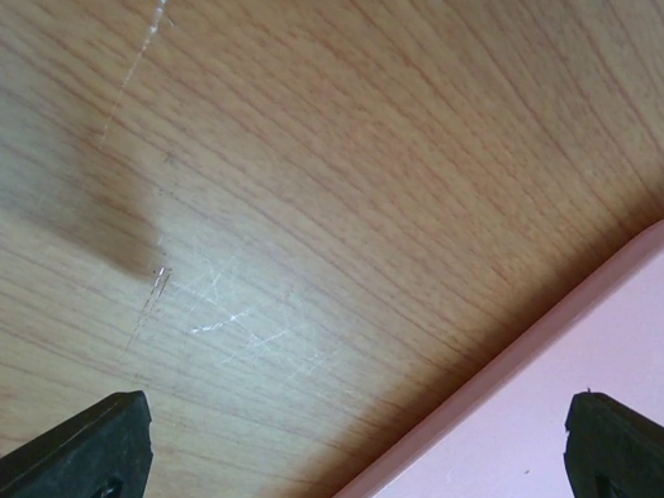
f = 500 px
Q1. Between the surface at x=511, y=276 and the surface at x=141, y=416, which is further from where the shot was taken? Reply in plain English.
A1. the surface at x=511, y=276

Q2. What distance is the surface at x=365, y=307 from the camera at? (Unit: m) Roughly is fine. Reply in plain English.
A2. Estimated at 0.13 m.

Q3. The surface at x=639, y=254 is how far from the surface at x=335, y=466? (Unit: m) Roughly is fine. Reply in plain English.
A3. Around 0.12 m, point to point.

Q4. Guess how far the surface at x=639, y=254 is from the lens. (Unit: m) Roughly is fine. Reply in plain English.
A4. It's roughly 0.13 m from the lens.

Q5. How far is the surface at x=511, y=276 away from the surface at x=365, y=307? (Unit: m) Roughly is fine. Reply in plain English.
A5. Best guess: 0.04 m.

